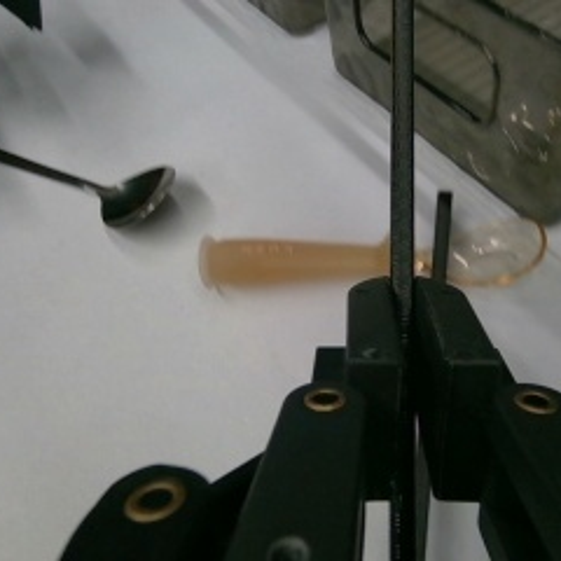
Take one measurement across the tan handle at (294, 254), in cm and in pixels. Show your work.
True size ≈ 1.4 cm
Endpoints: (294, 241), (294, 279)
Size in pixels = 279 - 241 = 38 px
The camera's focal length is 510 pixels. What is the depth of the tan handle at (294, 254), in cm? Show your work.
Distance from the camera = focal length × true size / size in pixels = 510 × 1.4 / 38 = 18.8 cm
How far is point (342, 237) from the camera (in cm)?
21.1
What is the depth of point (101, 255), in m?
0.223
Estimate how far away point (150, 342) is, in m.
0.196
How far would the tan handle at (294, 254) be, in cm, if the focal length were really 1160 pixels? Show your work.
Distance from the camera = focal length × true size / size in pixels = 1160 × 1.4 / 38 = 42.7 cm
